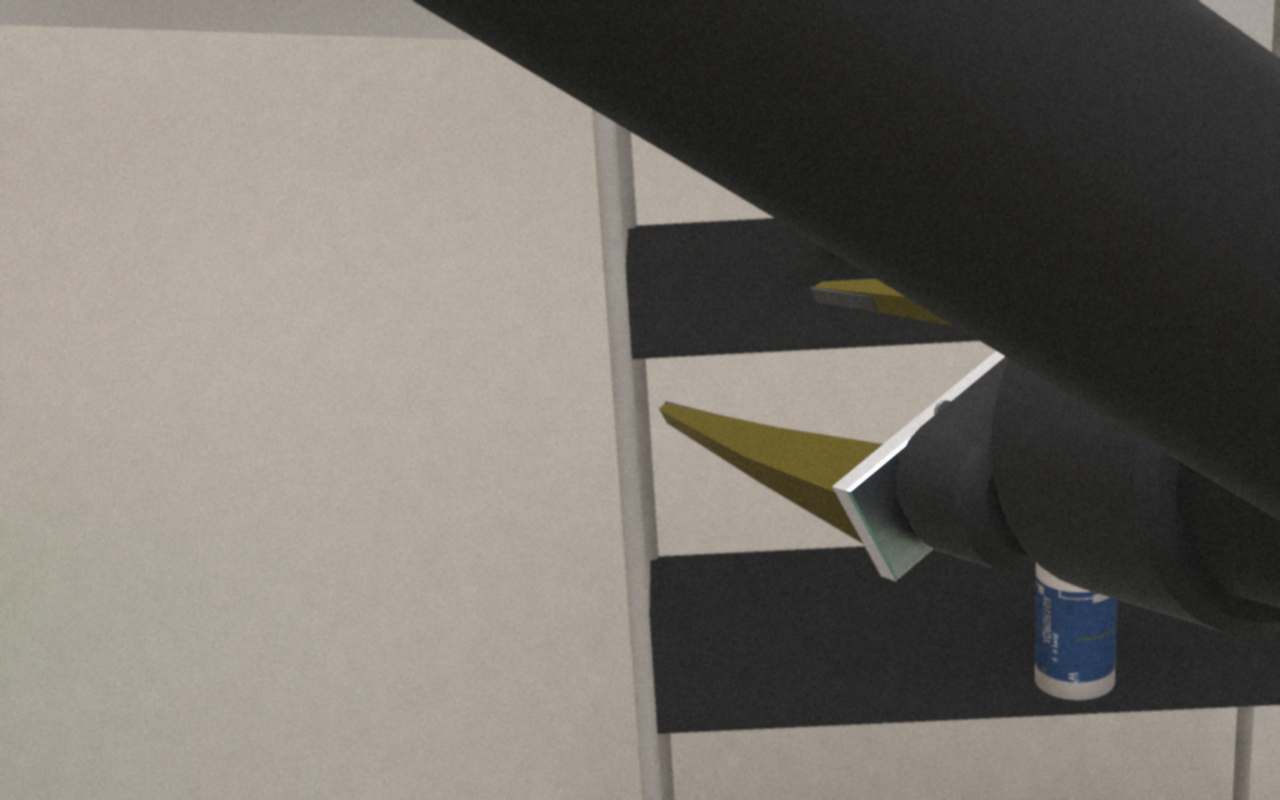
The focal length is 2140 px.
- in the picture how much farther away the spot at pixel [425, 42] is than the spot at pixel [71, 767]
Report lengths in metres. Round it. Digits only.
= 3.0
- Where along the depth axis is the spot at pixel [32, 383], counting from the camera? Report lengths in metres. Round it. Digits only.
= 3.2
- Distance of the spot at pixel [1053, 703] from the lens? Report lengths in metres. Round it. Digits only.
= 1.6
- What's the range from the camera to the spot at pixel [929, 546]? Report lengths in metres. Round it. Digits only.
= 0.4
